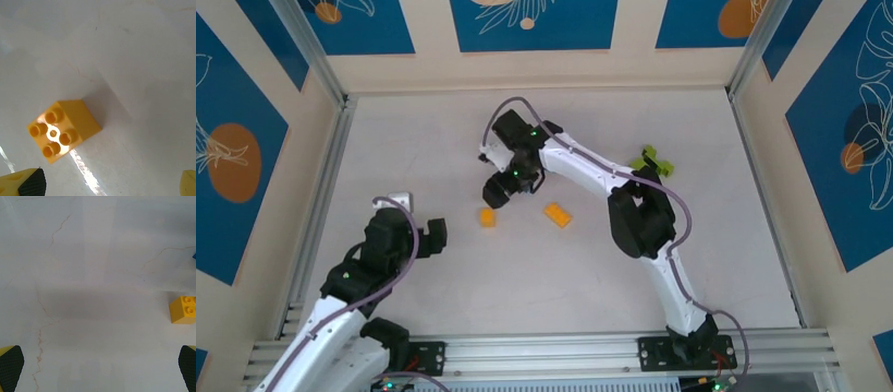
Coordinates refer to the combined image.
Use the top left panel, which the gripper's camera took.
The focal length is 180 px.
Query: The orange four-stud brick at (x=64, y=130) — how far ahead of the fingertips along the approach axis?
(1) 5.1 centimetres
(2) 9.2 centimetres
(3) 2.9 centimetres
(4) 1.6 centimetres
Result: (3)
Query: Right or left: which way to slide the gripper toward the orange four-stud brick at (x=64, y=130)?
(1) right
(2) left
Result: (2)
Query: vertical offset of the orange four-stud brick at (x=64, y=130) from the tool axis in the end effector's frame, in centimetres?
Result: 1.0 centimetres up
